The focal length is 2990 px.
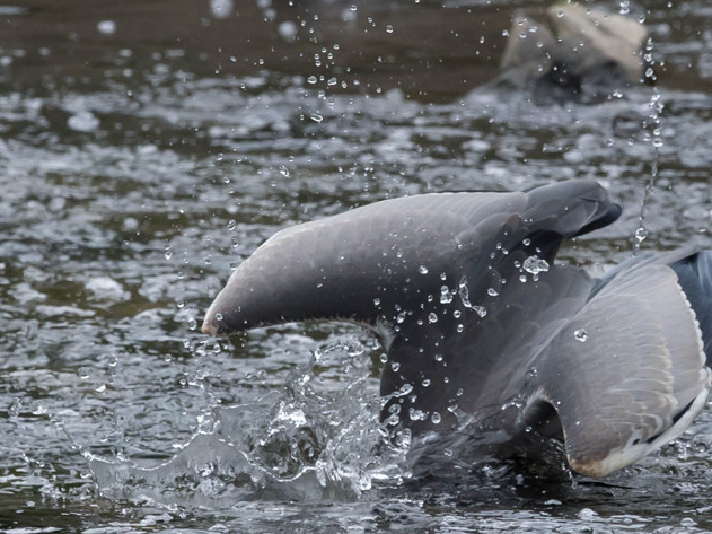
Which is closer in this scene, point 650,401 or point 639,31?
point 650,401

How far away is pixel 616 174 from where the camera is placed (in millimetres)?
14997

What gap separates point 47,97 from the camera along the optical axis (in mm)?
17806

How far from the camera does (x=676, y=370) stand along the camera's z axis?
26.4 ft

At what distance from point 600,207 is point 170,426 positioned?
154 cm

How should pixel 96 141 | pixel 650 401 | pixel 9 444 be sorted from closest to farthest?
pixel 650 401
pixel 9 444
pixel 96 141

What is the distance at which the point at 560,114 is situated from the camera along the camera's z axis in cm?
1711

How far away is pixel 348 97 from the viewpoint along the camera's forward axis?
1806cm

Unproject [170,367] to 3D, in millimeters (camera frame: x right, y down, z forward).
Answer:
(-650, 353, 10498)

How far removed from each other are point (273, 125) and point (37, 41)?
4.05 m

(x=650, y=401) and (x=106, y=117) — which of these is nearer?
(x=650, y=401)

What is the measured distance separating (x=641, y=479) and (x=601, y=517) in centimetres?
75

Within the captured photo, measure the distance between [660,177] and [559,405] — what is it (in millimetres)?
7244

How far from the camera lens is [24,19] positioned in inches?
856

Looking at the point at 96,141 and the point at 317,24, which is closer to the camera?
the point at 96,141

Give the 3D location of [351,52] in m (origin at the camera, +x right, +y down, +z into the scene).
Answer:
(-0.03, -1.45, 20.27)

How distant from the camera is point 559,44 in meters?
18.1

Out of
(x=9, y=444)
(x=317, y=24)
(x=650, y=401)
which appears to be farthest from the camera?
(x=317, y=24)

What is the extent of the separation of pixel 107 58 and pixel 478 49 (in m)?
2.56

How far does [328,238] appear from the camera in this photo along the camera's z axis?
347 inches

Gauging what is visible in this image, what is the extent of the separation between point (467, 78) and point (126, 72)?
7.09 feet

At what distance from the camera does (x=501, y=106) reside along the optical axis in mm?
17419

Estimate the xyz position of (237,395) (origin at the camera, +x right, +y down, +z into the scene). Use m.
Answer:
(-0.40, 0.43, 10.01)
